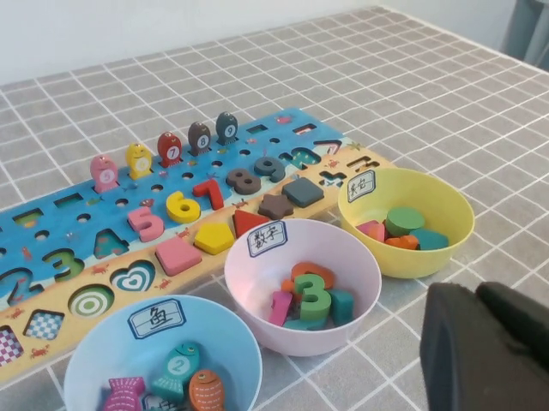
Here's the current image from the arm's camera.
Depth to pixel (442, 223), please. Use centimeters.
It's about 48.3 cm away.
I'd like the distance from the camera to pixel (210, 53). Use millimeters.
Roughly 823 mm.
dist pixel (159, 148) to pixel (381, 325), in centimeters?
approx 29.5 cm
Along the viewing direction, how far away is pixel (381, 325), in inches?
Roughly 16.1 in from the viewpoint.
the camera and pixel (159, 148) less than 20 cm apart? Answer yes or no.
no
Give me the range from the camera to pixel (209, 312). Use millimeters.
It's roughly 371 mm from the lens.
